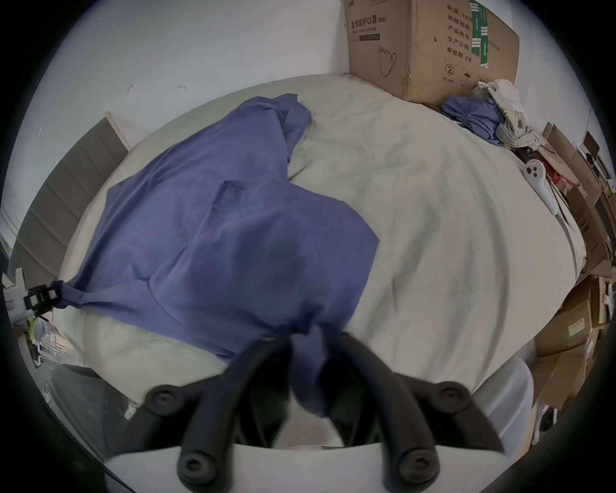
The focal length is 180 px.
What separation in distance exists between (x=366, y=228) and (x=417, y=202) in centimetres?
7.4

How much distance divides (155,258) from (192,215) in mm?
75

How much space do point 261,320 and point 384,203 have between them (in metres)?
0.161

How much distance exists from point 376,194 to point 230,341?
0.200 meters

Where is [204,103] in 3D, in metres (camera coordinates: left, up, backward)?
(0.597, 0.830, -0.722)

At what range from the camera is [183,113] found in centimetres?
72.9

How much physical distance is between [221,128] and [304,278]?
1.187 ft

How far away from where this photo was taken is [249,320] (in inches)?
5.49

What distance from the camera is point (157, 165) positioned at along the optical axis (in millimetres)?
305

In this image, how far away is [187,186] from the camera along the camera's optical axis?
23.2 centimetres

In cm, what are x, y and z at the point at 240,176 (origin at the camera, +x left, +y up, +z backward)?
(9.2, 9.5, -22.3)

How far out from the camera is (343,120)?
0.285m

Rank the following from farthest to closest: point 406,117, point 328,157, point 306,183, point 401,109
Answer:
point 401,109, point 406,117, point 328,157, point 306,183

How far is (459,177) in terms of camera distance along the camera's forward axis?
187 mm

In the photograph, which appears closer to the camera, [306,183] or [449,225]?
[449,225]

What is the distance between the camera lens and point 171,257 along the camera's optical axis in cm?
17.7

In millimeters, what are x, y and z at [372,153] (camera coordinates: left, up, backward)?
(-88, 130, -222)

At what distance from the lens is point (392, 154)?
21.7 cm

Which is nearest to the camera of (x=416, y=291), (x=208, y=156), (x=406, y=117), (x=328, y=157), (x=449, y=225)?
(x=416, y=291)

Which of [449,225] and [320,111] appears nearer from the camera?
[449,225]

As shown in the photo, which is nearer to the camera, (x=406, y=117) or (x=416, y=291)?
(x=416, y=291)

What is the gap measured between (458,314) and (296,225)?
0.164m

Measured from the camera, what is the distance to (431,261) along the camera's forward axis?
0.454ft
